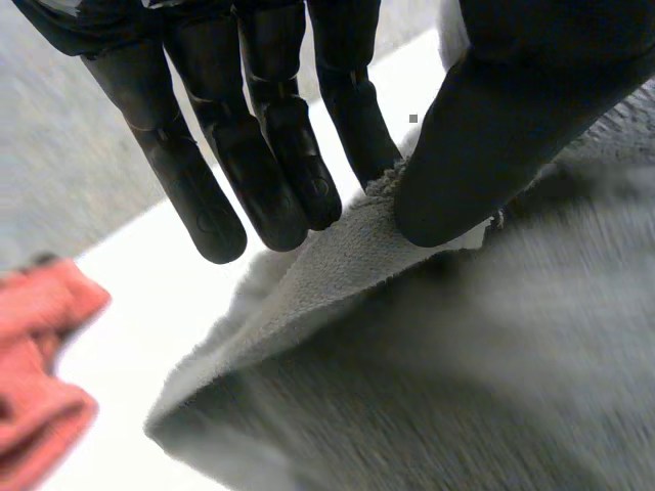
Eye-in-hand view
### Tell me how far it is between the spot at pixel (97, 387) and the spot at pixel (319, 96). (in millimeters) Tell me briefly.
~577 mm

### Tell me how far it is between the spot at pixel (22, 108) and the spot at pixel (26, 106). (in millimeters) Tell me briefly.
~6 mm

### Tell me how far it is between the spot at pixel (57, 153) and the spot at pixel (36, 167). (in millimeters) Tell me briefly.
~34 mm

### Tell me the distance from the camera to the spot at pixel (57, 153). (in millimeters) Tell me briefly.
Approximately 569 mm.

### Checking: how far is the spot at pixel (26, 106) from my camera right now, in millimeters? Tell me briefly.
537 mm, roughly.

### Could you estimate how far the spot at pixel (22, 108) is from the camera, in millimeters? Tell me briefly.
Roughly 537 mm from the viewpoint.

